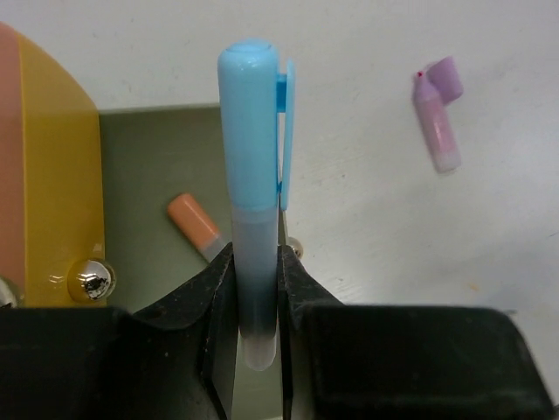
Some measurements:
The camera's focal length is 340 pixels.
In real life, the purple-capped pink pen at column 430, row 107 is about 10.4 cm long.
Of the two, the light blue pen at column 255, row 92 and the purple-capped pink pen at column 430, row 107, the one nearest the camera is the light blue pen.
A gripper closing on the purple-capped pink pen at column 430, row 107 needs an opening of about 2.7 cm.
